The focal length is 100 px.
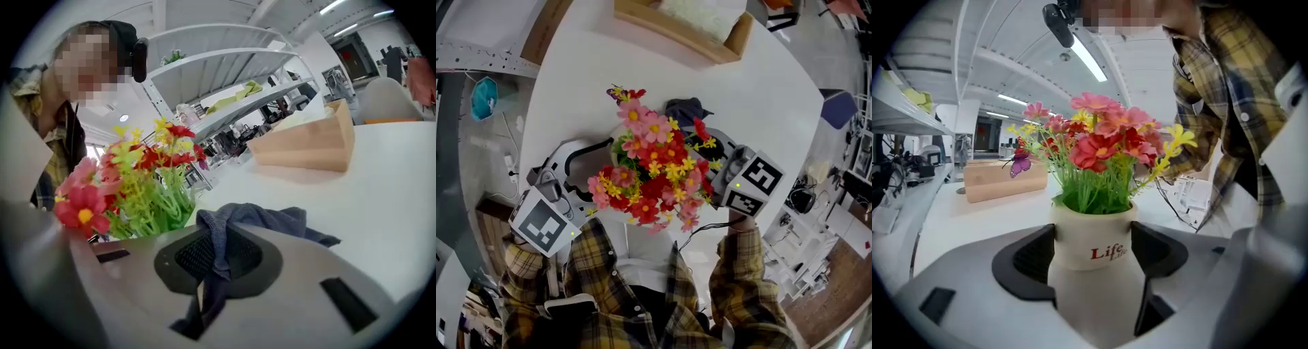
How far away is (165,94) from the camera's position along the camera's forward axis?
630 mm

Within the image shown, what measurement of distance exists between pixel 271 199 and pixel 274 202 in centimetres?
1.1

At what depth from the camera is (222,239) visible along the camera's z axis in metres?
0.09

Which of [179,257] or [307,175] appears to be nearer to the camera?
[179,257]

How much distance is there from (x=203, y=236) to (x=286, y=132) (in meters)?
0.20

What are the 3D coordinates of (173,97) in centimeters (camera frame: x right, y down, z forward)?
(-41.5, -65.9, 74.9)

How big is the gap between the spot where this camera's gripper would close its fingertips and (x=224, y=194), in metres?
0.18

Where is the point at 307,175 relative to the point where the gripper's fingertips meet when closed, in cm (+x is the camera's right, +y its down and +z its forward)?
(15.8, -4.7, 4.2)

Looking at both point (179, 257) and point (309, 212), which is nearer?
point (179, 257)

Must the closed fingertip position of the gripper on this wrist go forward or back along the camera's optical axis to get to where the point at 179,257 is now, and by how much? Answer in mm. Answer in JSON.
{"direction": "back", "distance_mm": 50}

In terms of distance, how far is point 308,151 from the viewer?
137 millimetres

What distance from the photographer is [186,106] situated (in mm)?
507

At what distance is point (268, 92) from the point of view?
0.59 m

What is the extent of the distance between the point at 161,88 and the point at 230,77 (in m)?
0.83

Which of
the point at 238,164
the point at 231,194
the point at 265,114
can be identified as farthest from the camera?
the point at 265,114

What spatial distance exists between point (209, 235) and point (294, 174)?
18.3cm

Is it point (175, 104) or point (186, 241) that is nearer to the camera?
point (186, 241)

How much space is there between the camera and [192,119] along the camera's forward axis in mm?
510

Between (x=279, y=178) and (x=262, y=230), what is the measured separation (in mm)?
149

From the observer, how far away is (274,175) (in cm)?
21.4

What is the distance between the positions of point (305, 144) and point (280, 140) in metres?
0.05

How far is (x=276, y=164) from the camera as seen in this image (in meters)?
0.24

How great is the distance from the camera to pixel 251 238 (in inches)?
2.68

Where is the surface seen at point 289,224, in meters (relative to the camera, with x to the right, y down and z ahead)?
(0.080, 0.063, 0.100)

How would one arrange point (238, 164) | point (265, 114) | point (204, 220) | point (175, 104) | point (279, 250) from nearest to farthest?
point (279, 250) < point (204, 220) < point (238, 164) < point (175, 104) < point (265, 114)

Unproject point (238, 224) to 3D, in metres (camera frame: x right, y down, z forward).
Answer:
(0.016, 0.049, 0.088)

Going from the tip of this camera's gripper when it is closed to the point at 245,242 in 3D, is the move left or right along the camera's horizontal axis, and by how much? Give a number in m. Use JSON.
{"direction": "right", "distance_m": 0.026}
